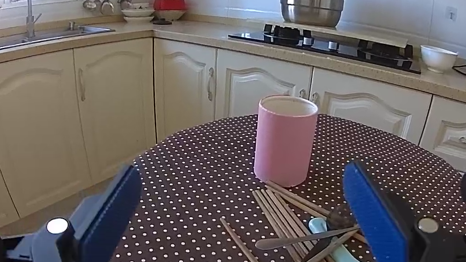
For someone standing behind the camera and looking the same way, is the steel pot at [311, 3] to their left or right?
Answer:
Right
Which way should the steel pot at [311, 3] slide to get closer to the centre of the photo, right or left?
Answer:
Left
